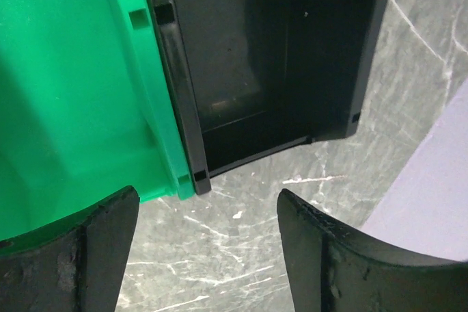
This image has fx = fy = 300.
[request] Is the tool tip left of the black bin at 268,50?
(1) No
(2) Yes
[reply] 2
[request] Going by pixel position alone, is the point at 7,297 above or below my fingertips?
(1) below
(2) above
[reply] 1
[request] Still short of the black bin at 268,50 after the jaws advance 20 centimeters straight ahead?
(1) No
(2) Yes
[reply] 1
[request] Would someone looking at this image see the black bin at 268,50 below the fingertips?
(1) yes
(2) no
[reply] 2
